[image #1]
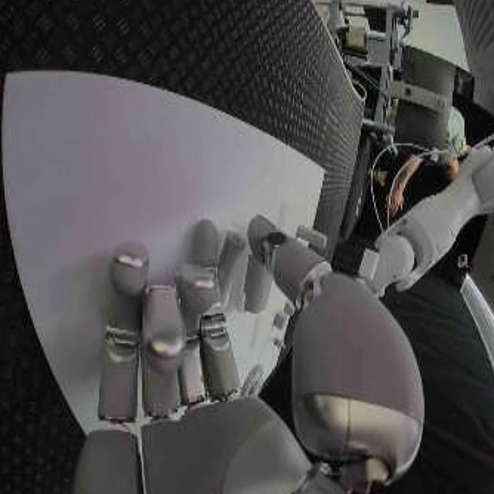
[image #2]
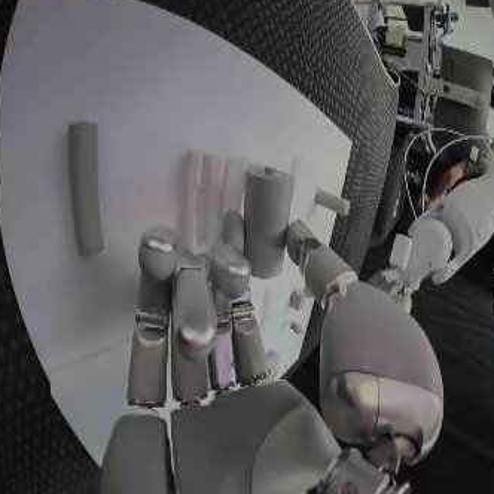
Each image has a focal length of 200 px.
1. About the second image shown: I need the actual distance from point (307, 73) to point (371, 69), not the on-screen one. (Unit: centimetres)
23
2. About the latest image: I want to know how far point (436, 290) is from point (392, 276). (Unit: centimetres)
205
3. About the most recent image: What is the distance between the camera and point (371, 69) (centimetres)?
28
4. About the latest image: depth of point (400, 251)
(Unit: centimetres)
30
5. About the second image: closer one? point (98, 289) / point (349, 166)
point (98, 289)
